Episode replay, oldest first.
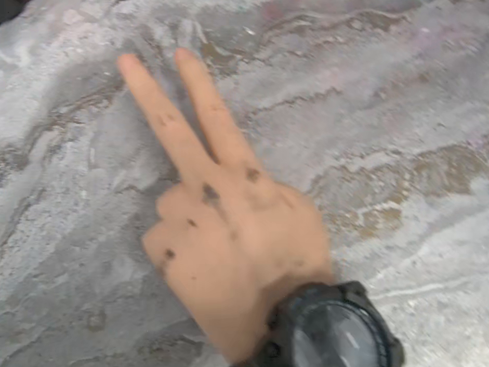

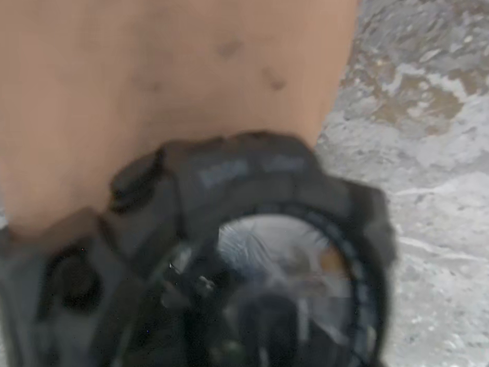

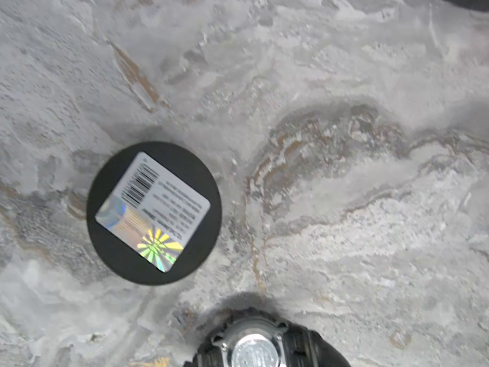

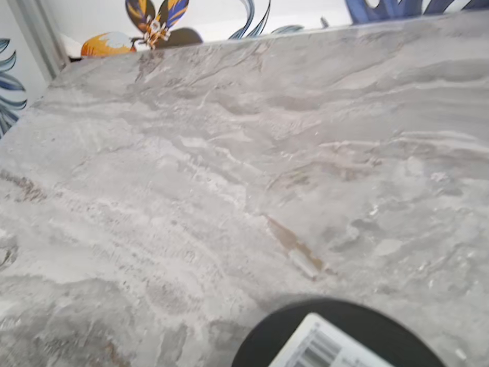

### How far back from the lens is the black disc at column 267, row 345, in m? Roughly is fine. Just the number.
0.14

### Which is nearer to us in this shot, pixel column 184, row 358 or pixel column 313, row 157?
pixel column 184, row 358

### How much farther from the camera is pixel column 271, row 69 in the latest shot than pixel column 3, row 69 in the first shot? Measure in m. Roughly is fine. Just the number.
0.12

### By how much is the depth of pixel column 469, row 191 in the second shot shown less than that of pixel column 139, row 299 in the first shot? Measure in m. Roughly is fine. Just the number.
0.09

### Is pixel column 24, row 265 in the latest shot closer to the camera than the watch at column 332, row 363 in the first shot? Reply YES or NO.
NO

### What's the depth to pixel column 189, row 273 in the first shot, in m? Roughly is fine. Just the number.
0.15

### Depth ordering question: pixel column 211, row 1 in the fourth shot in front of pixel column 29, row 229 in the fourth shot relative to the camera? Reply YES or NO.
NO

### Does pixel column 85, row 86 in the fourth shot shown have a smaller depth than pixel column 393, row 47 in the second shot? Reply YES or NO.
NO

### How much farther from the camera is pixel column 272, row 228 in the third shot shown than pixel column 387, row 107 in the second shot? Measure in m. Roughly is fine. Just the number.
0.13

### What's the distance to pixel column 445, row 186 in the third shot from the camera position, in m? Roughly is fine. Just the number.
0.26

